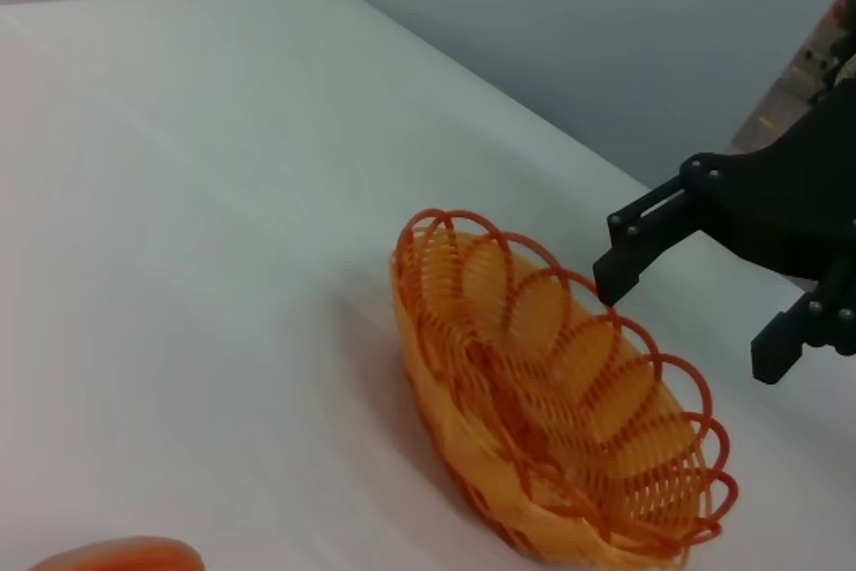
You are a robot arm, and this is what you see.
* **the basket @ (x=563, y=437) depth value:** 0.40 m.
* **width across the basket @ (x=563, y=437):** 0.14 m.
